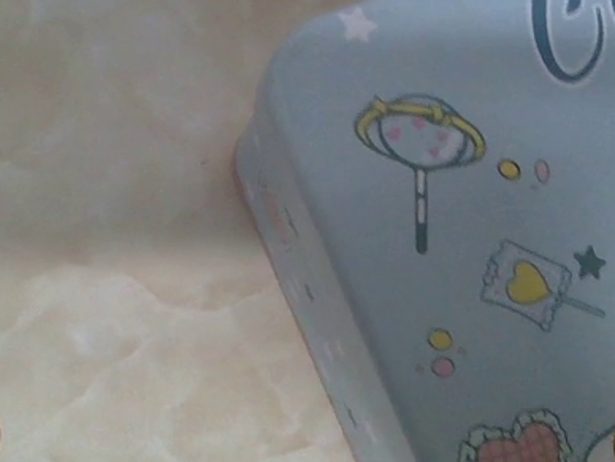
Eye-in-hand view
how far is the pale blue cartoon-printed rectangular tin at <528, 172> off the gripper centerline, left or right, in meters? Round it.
Right: 0.04 m
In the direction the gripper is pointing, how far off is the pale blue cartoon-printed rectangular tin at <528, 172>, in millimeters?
About 26 mm
